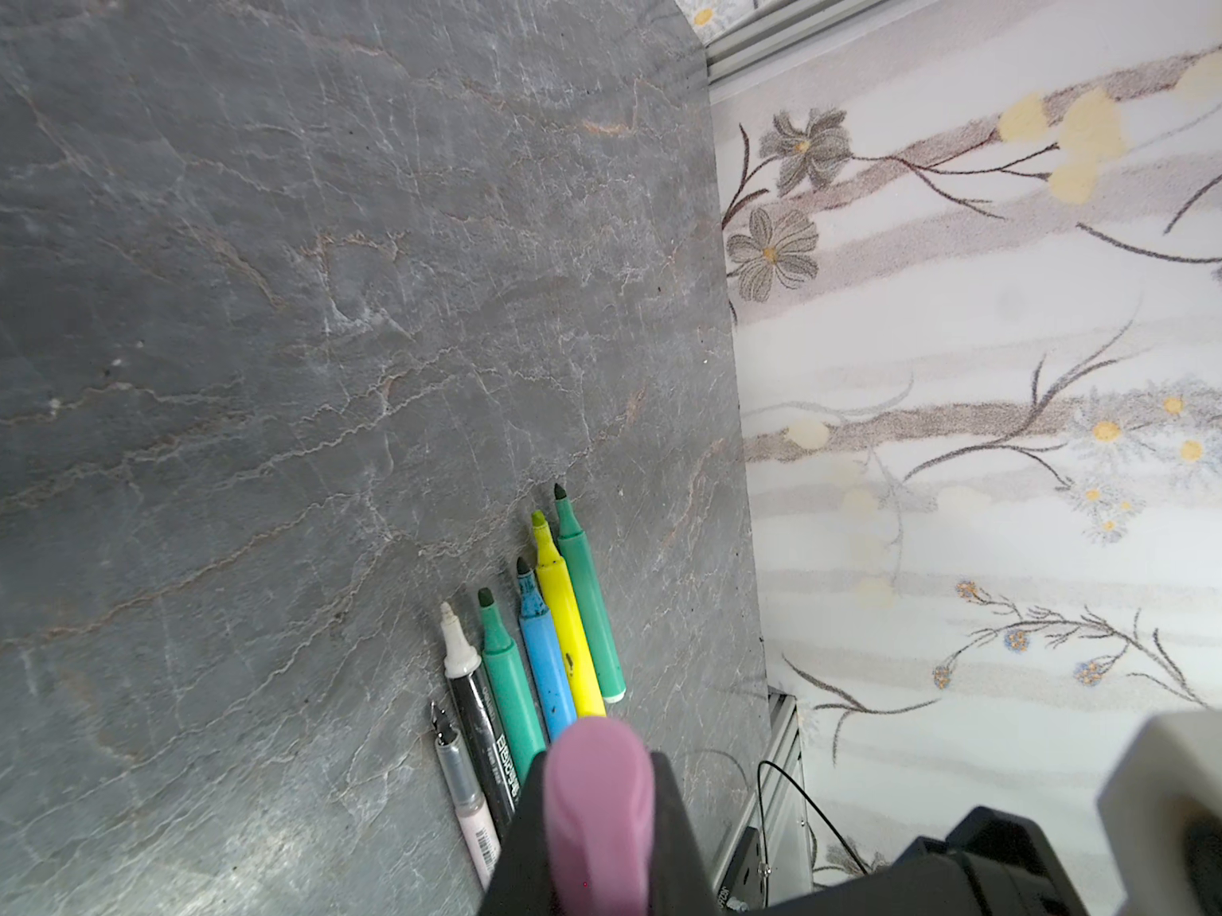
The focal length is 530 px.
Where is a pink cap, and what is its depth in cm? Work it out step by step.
Location: (599, 773)
Edge pixels: (545, 836), (653, 835)
Apparent size = sqrt((653 - 545)^2 + (836 - 835)^2) = 108 px
Physical size: about 1.4 cm
Depth = focal length * physical size / apparent size = 530 * 1.4 / 108 = 6.9 cm
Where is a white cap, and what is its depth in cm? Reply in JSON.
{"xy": [461, 661], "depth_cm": 20.7}
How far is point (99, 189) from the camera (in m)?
0.132
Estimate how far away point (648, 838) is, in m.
0.071
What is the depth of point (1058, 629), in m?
0.542
